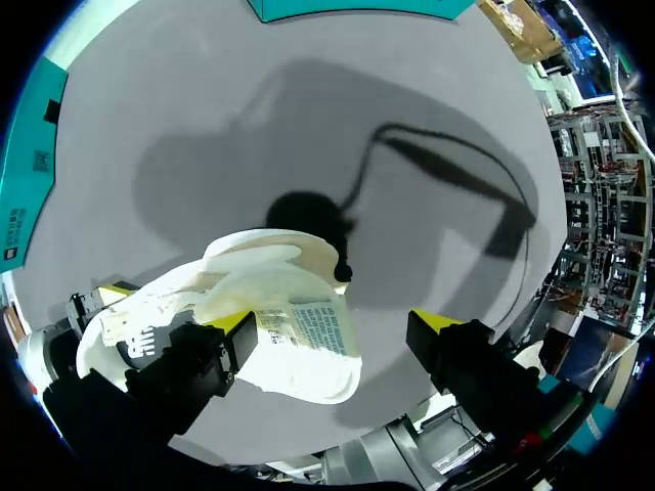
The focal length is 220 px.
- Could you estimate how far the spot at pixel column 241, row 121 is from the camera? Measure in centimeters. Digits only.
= 17.5
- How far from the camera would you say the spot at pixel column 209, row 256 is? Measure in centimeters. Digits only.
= 16.4
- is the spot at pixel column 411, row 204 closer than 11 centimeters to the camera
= No
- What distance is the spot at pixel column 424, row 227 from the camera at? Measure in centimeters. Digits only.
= 22.7
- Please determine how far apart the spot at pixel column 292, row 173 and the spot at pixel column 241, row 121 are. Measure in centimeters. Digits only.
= 7.6
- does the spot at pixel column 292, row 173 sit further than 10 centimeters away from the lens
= Yes
